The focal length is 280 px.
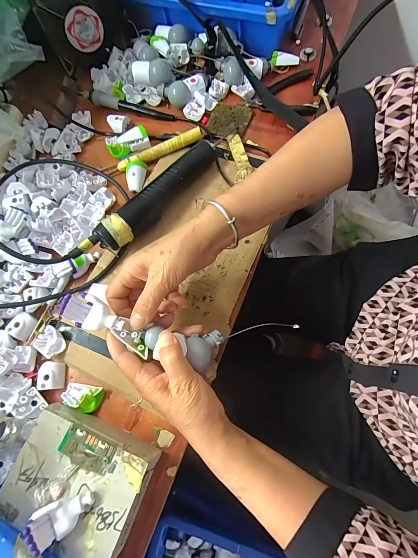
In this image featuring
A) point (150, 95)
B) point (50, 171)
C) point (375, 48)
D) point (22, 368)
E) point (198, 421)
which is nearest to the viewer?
point (198, 421)

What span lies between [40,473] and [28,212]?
0.32m

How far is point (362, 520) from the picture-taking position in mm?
235

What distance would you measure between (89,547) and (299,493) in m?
0.19

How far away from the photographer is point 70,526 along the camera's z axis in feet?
0.77

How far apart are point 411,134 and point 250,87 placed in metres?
0.29

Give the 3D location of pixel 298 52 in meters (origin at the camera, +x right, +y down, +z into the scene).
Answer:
(0.147, -0.369, 0.471)

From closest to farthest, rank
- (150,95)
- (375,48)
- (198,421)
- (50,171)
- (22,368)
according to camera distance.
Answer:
(198,421) < (22,368) < (50,171) < (150,95) < (375,48)

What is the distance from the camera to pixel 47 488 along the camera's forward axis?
0.841ft

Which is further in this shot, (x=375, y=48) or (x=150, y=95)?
(x=375, y=48)

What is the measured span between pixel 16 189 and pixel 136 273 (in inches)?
10.13

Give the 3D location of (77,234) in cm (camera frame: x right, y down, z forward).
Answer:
(-18.3, -6.2, 39.9)

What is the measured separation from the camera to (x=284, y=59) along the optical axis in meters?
0.46

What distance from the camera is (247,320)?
49.2cm

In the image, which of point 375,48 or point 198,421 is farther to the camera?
point 375,48

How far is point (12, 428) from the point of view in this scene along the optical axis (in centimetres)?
29.6

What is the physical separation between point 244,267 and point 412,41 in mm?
643

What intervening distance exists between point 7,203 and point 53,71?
269 millimetres

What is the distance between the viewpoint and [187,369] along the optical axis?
0.26 metres

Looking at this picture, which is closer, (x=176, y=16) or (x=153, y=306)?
(x=153, y=306)

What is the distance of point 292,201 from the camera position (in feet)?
0.94

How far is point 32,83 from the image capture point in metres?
0.48

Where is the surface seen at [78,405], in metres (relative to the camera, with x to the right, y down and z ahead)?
(-0.145, 0.141, 0.314)
